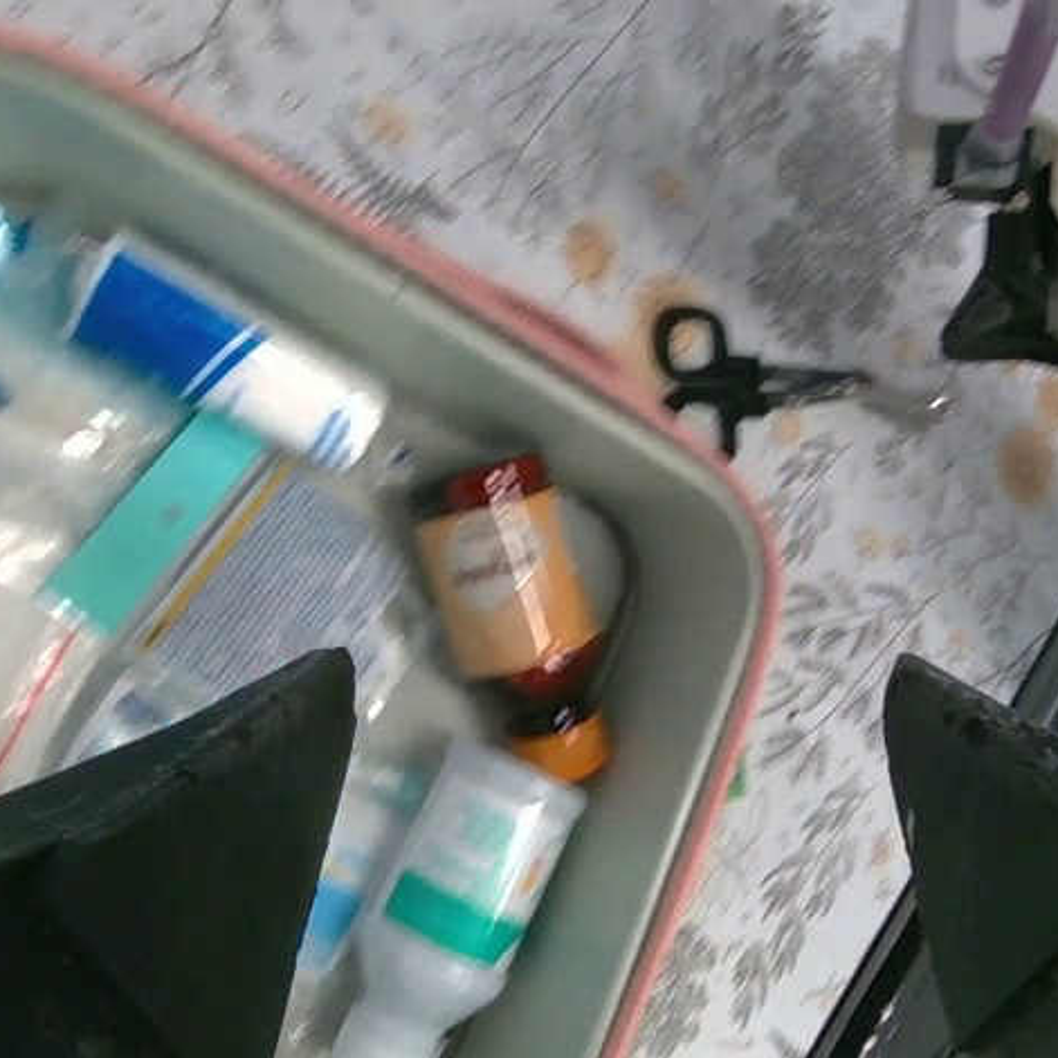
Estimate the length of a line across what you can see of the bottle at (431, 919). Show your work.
True size: about 4.1 cm
Edges: (380, 894), (511, 959)
Apparent size = sqrt((511 - 380)^2 + (959 - 894)^2) = 146 px
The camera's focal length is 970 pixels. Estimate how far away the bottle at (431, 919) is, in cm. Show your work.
Distance from the camera = focal length * true size / apparent size = 970 * 4.1 / 146 = 27.2 cm
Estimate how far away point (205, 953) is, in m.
0.098
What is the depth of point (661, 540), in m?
0.315
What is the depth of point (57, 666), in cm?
23.4
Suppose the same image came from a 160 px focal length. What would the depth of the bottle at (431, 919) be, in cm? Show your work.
Distance from the camera = focal length * true size / apparent size = 160 * 4.1 / 146 = 4.5 cm
